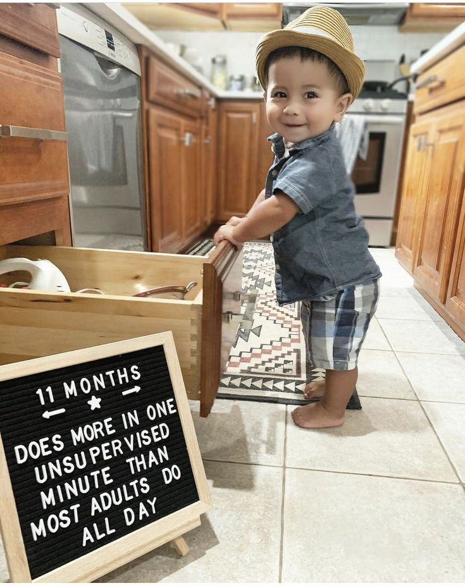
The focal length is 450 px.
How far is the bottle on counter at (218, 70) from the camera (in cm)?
320.3
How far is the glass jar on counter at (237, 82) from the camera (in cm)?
310.4
